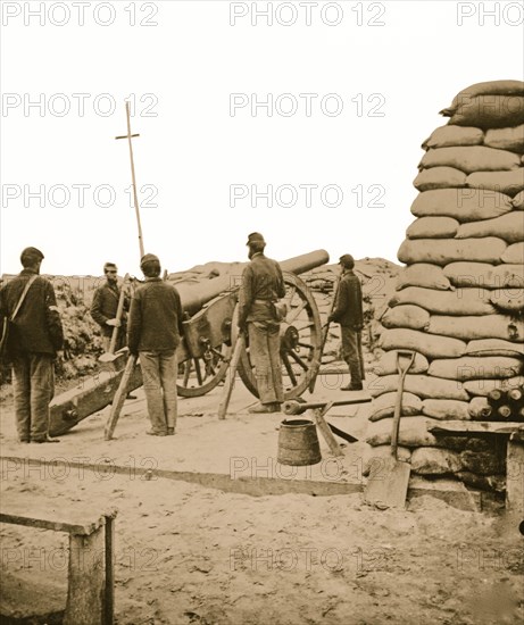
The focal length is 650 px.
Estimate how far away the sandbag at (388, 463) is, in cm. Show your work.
Edges: (362, 465), (409, 453)
Physical size ≈ 33.4 cm
Size in pixels = sqrt((409 - 362)^2 + (465 - 453)^2) = 49 px
Depth = focal length * physical size / size in pixels = 650 * 33.4 / 49 = 443.1 cm
